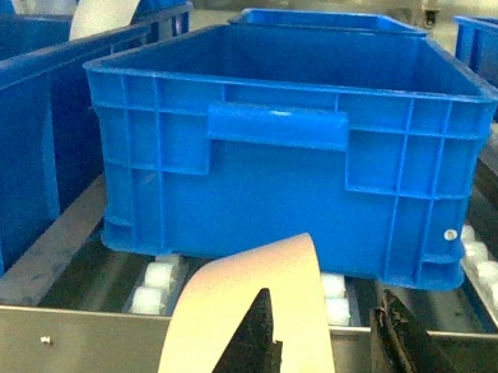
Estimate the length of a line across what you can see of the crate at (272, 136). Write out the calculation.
Actual size ≈ 29.0 cm
Edge pixels: (97, 114), (475, 162)
Apparent size = √((475 - 97)² + (162 - 114)²) = 381 px
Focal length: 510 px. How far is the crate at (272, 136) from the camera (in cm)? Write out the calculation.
Distance = focal length × actual size / apparent size = 510 × 29.0 / 381 = 38.8 cm
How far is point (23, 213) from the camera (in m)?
0.41
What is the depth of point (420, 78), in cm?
69.6
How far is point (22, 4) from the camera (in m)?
0.76
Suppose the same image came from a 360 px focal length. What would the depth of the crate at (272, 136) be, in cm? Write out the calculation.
Distance = focal length × actual size / apparent size = 360 × 29.0 / 381 = 27.4 cm
